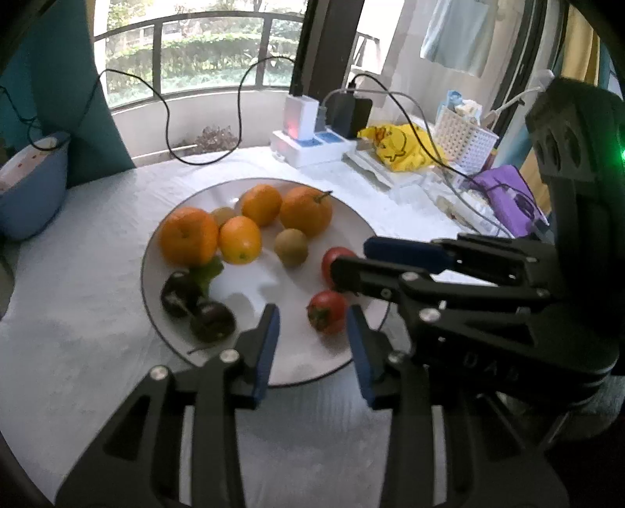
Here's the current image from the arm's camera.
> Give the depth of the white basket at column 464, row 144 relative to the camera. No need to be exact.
32 cm
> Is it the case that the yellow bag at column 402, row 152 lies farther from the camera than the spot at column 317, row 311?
yep
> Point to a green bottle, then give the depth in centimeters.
I can't tell, because I don't see any green bottle.
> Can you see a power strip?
yep
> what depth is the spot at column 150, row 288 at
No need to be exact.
12 cm
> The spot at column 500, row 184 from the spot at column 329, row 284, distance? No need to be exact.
38 cm
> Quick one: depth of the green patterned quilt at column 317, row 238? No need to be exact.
This photo doesn't show any green patterned quilt.
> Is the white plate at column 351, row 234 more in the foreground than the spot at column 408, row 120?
yep
